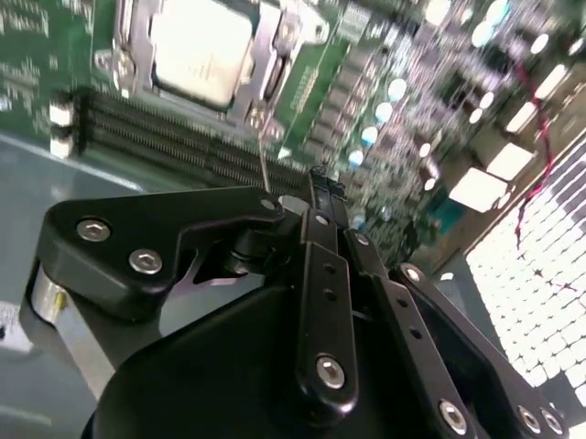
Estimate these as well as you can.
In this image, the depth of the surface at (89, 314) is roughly 68 millimeters.
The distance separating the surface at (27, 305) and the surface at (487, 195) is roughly 186 millimeters.
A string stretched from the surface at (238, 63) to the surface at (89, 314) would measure 139 millimeters.
